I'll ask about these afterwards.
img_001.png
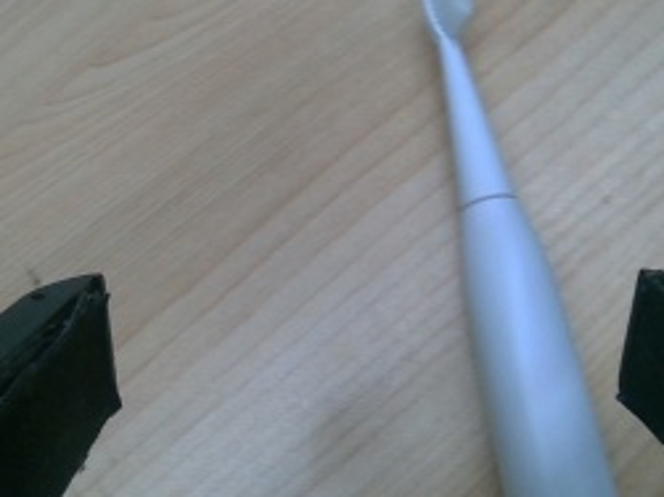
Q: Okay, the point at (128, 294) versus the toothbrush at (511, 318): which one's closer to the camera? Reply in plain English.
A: I'd say the toothbrush at (511, 318).
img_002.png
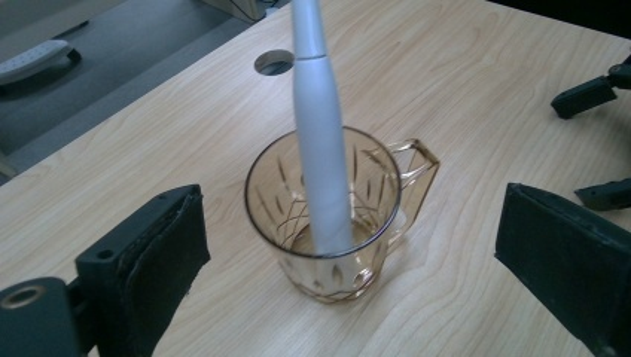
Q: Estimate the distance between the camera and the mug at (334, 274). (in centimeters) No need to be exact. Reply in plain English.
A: The mug at (334, 274) sits about 16 cm away.
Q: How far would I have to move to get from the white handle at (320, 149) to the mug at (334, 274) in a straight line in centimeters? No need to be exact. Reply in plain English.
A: About 6 cm apart.
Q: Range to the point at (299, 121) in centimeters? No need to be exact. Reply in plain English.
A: It's about 16 cm away.
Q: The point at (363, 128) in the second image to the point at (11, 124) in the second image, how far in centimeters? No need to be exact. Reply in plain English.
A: approx 159 cm
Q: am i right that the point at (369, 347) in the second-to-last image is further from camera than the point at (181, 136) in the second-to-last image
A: Nope
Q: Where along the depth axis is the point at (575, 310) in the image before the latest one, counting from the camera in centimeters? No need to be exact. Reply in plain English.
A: Depth: 16 cm.
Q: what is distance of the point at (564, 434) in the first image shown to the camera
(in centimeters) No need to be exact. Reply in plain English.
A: That's 14 cm.
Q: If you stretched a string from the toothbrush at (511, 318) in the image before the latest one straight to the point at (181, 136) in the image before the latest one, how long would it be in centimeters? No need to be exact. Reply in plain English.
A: My estimate is 13 cm.
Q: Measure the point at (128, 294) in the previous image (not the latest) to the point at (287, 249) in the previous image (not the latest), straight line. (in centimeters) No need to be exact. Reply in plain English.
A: Just about 6 cm.
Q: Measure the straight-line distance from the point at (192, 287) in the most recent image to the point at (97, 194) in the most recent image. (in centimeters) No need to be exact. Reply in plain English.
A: It comes to 14 cm.
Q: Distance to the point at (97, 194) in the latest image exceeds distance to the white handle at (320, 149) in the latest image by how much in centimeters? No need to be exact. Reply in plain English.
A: 14 cm farther.
